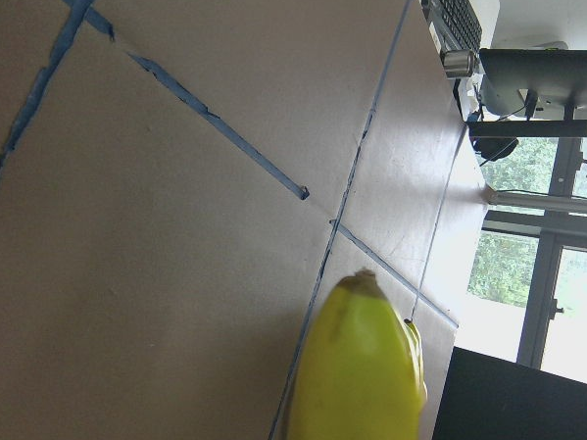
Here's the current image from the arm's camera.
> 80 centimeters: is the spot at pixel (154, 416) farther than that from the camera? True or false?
false
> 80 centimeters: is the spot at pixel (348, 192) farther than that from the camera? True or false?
false
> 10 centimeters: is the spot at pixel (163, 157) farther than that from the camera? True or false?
true
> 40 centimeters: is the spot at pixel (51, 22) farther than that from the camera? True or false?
false
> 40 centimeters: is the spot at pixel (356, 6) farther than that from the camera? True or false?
true
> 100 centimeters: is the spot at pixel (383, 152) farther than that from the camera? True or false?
false
